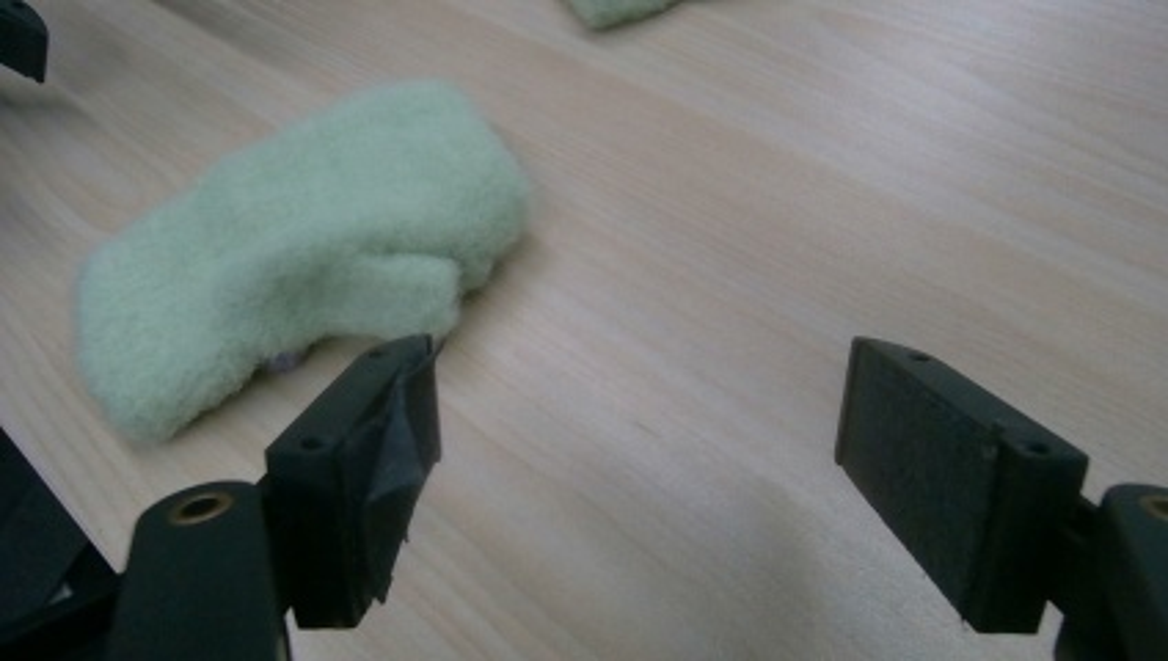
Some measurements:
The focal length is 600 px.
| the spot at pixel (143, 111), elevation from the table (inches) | 0.0 |
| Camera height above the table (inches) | 5.2 |
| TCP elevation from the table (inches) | 1.2 |
